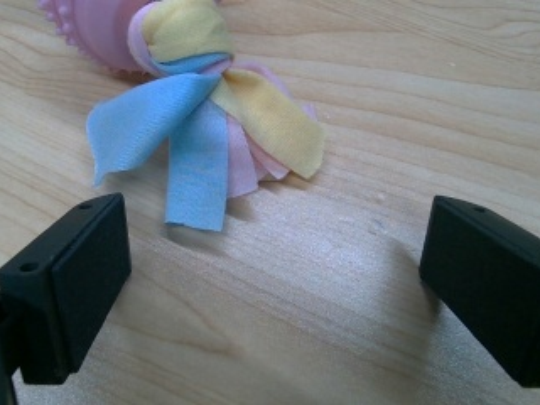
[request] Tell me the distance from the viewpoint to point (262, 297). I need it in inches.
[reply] 3.8 inches.
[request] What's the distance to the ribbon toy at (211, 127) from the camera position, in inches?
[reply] 3.8 inches.
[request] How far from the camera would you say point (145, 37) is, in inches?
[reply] 3.5 inches.
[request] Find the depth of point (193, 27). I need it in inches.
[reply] 3.4 inches.
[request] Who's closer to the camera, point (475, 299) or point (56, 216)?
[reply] Point (475, 299).
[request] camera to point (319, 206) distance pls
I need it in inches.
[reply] 4.4 inches.
